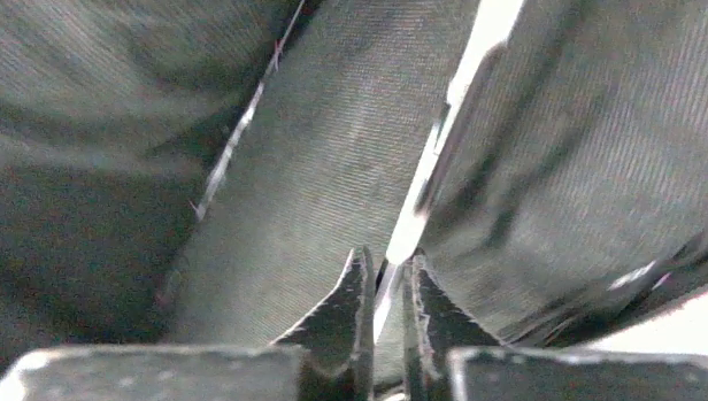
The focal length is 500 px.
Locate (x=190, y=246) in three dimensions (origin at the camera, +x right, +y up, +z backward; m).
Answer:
(-0.086, -0.024, -0.271)

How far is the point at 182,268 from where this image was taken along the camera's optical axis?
0.28 meters

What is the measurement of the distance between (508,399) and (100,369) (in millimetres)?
27

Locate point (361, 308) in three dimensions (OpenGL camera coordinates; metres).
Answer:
(0.002, -0.021, -0.097)

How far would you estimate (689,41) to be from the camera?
0.425ft

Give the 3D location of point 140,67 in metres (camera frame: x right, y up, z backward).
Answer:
(-0.078, 0.049, -0.189)

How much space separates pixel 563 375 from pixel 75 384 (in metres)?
0.03

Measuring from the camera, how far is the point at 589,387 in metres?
0.03

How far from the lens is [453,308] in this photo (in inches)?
3.74

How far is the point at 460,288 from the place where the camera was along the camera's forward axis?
193 mm

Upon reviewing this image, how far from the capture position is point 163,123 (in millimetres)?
217

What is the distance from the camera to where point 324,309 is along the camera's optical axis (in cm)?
9.6

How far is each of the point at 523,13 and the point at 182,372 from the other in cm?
15.1

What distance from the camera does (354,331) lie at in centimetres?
8.5

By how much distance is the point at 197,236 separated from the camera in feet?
0.88
